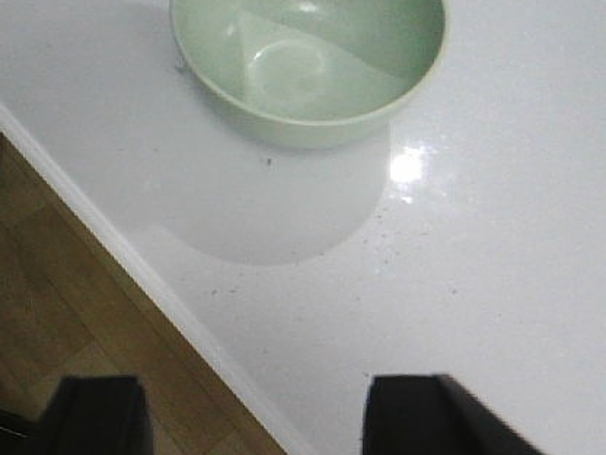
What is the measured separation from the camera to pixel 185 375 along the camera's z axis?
1.106 meters

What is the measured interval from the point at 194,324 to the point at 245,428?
2.582 ft

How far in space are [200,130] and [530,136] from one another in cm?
17.9

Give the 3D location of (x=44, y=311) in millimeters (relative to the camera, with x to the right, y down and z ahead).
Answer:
(-418, 136, 1130)

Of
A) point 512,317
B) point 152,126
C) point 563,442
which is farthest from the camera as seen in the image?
point 152,126

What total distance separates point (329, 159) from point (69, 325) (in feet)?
2.818

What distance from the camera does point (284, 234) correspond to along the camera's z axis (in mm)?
361

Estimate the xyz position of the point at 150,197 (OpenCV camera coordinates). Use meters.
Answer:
(-0.078, -0.015, 0.361)

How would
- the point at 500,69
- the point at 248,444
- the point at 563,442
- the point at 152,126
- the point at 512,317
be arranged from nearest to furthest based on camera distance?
1. the point at 563,442
2. the point at 512,317
3. the point at 152,126
4. the point at 500,69
5. the point at 248,444

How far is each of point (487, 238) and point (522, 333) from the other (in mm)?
50

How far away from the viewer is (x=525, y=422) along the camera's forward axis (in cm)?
33.5

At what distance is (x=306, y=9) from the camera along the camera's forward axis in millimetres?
409

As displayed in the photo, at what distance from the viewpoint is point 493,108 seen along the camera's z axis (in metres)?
0.409

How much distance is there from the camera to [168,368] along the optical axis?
43.69 inches

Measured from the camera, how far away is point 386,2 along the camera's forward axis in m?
0.387

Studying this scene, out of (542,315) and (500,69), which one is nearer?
(542,315)

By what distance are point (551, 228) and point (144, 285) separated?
0.682 ft

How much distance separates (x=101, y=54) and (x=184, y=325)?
0.166 metres

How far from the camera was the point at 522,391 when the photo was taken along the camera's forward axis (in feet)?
1.118

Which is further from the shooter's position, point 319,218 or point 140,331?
point 140,331

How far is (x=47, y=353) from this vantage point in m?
1.102

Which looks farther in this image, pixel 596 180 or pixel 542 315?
pixel 596 180

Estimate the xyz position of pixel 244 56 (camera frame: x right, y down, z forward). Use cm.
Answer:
(-3.3, -9.6, 40.3)
